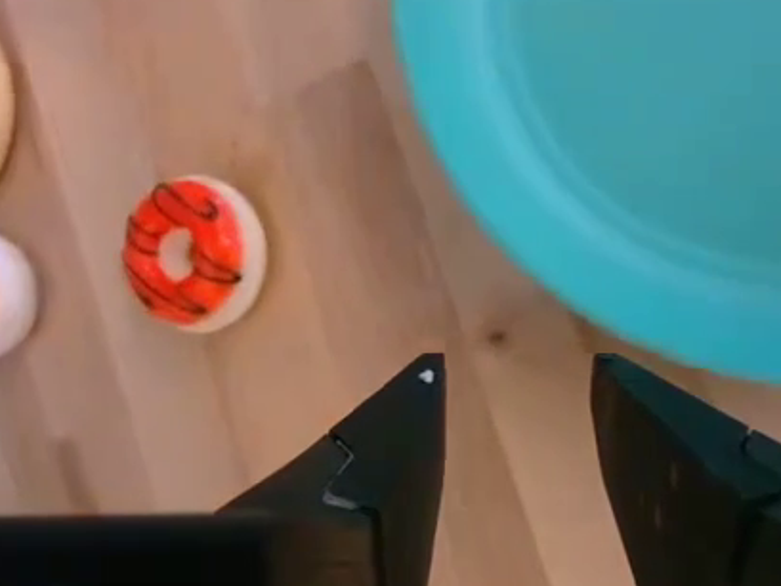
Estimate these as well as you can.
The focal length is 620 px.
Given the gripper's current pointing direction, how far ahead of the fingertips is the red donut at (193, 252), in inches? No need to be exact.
Approximately 3 in.
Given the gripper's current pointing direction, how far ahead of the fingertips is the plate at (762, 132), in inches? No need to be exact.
Approximately 2 in.
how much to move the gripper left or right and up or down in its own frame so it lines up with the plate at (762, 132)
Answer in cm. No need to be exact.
6 cm right and 4 cm up.
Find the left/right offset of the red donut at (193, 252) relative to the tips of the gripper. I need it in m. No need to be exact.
0.10 m left.
